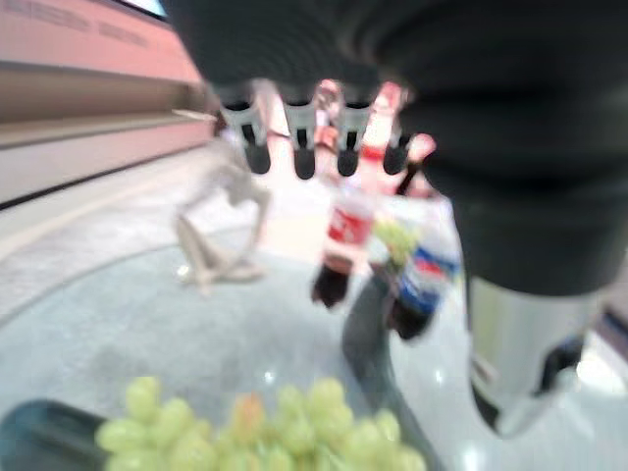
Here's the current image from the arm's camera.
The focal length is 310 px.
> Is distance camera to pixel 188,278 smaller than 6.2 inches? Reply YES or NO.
NO
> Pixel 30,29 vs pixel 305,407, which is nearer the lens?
pixel 305,407
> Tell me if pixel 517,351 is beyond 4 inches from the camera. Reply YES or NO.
NO
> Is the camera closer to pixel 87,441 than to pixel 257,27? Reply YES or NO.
NO
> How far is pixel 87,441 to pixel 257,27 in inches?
11.0
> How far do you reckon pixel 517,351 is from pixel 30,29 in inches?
63.1
